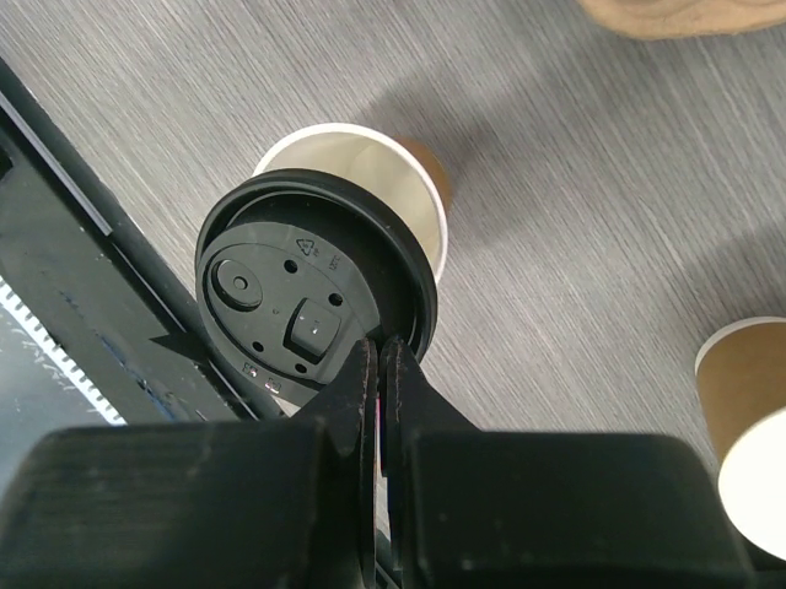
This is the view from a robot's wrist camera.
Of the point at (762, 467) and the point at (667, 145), the point at (667, 145) is lower.
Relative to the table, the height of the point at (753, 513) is 9 centimeters.
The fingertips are 14 centimeters off the table.
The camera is 27 centimeters above the table.
